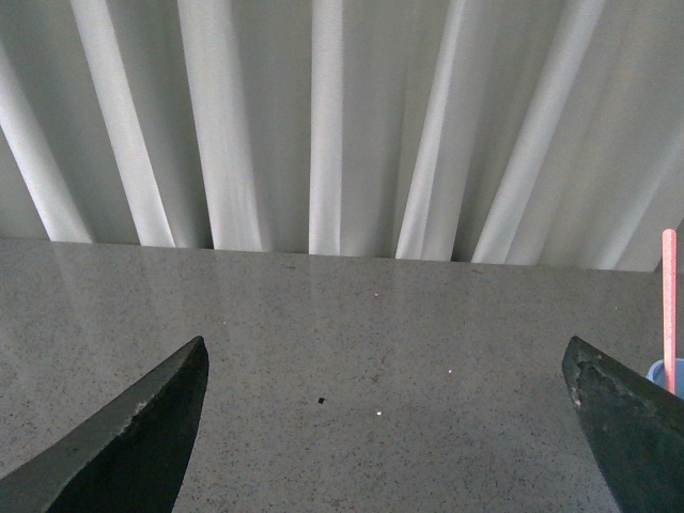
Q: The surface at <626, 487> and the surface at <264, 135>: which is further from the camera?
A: The surface at <264, 135>, it's more distant.
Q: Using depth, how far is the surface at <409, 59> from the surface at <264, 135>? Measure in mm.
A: Best guess: 214 millimetres.
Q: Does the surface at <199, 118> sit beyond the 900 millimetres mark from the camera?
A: nope
